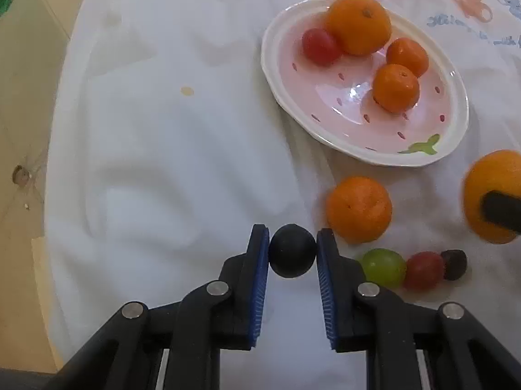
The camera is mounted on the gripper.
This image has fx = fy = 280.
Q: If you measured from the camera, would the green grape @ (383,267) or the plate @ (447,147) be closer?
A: the green grape
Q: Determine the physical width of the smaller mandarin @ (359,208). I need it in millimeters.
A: about 44 millimetres
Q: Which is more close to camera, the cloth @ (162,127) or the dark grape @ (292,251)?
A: the dark grape
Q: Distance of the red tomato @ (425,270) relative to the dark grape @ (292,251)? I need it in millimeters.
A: about 109 millimetres
